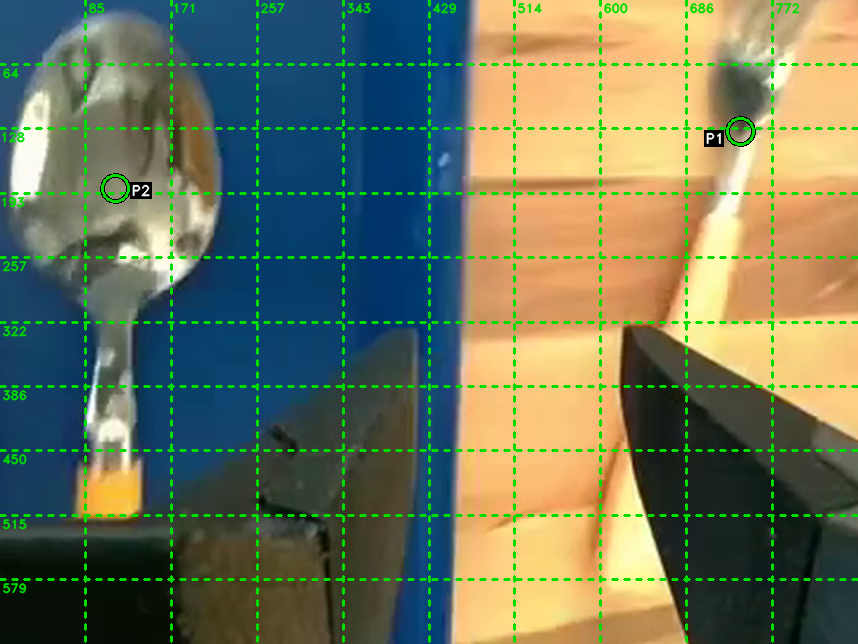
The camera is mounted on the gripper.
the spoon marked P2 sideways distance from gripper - 3.2 inches to the left
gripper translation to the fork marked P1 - 3.0 inches to the right / 0.0 inches up / 5.2 inches forward
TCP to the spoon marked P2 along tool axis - 2.3 inches
